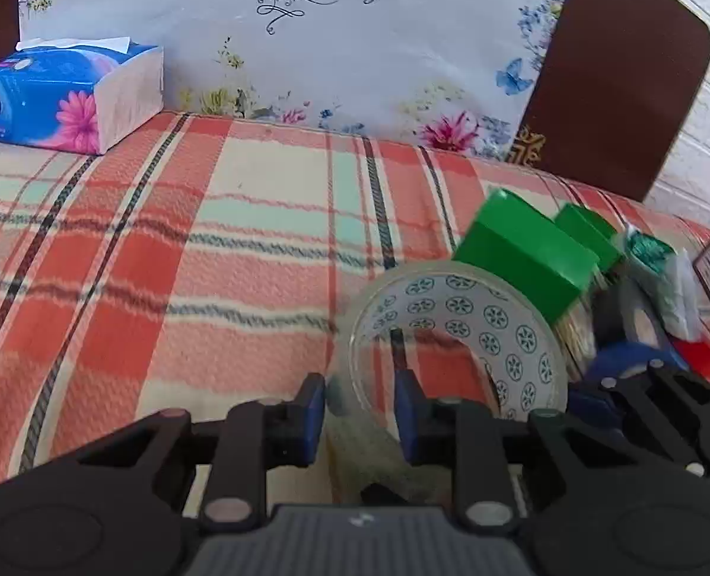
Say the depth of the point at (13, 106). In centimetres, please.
22.4 centimetres
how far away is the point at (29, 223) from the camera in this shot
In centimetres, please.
20.0 centimetres
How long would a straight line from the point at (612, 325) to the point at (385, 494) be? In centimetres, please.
15.6 centimetres
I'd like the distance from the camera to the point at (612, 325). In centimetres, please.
21.1 centimetres
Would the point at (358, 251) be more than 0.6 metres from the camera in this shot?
nope
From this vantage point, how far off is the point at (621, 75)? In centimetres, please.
34.0 centimetres
